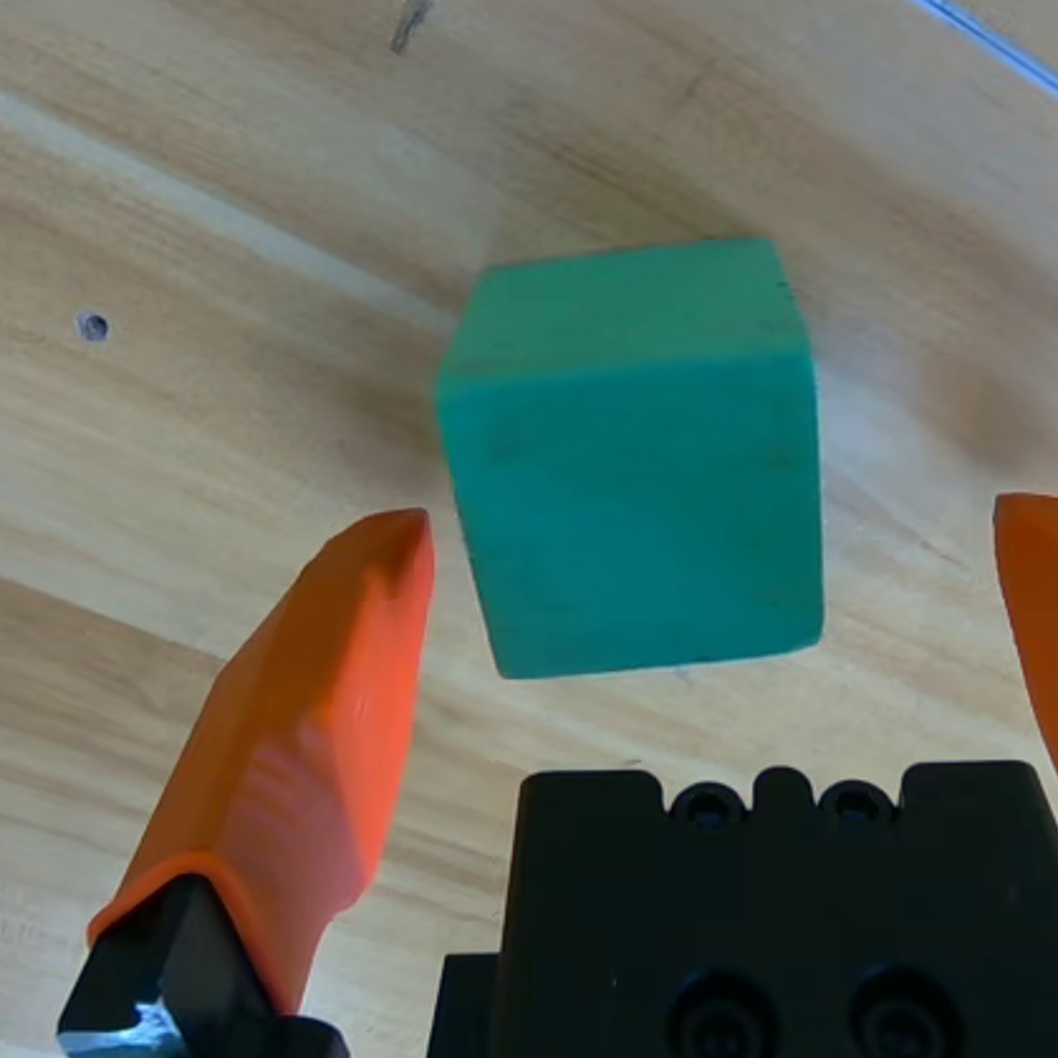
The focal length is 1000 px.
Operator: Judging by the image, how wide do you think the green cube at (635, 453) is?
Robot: 3.9 centimeters
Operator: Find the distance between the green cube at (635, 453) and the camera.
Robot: 10.6 centimeters
